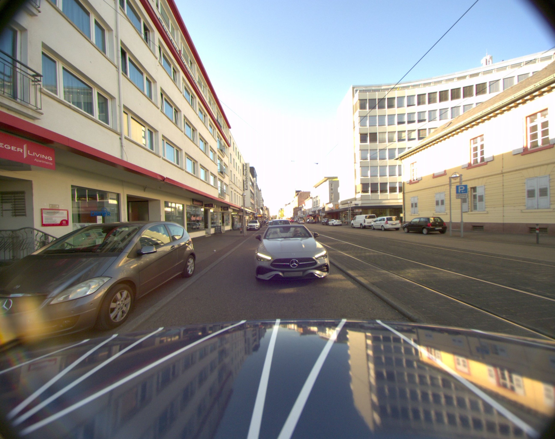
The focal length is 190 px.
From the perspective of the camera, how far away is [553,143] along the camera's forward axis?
37.4ft

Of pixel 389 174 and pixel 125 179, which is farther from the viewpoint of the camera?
pixel 389 174

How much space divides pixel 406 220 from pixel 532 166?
12.5 meters

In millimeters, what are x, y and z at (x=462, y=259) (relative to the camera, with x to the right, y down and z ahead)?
(6549, 1333, 6926)

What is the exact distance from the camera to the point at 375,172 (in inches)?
1465

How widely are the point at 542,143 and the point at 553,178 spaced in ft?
17.1

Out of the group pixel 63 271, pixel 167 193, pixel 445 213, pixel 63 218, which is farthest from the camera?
pixel 445 213

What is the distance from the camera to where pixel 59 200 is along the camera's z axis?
593 cm

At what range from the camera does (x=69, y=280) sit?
2684 mm

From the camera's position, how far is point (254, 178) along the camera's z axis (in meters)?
69.1

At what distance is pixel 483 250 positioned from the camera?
9021 millimetres

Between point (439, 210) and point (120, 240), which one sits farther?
point (439, 210)

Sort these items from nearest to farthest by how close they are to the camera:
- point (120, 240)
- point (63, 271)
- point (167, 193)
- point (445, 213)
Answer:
point (63, 271)
point (120, 240)
point (167, 193)
point (445, 213)

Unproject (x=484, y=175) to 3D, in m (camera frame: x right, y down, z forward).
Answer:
(16.02, -3.57, 15.18)

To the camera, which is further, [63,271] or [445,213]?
[445,213]

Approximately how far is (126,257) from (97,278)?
1.65ft

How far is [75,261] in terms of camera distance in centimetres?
304

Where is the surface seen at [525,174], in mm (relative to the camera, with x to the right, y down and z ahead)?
(16172, -3065, 12751)

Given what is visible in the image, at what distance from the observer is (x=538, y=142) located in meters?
14.3

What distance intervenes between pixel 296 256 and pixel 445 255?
22.8 feet

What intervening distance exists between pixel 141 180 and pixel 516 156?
22461 mm

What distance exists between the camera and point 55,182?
583cm

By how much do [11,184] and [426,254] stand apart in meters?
13.3
